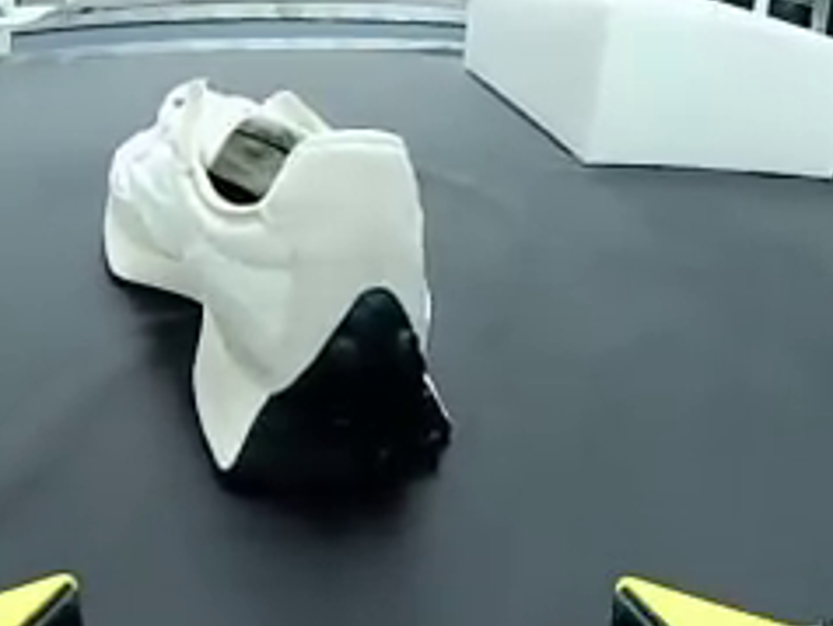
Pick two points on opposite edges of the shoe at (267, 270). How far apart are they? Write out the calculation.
Actual size ≈ 15.1 cm
Endpoints: (246, 99), (295, 491)
Size in the image = √((295 − 246)² + (491 − 99)²) = 395 px
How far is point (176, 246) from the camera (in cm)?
33.4
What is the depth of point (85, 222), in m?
0.45
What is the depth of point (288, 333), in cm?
23.3
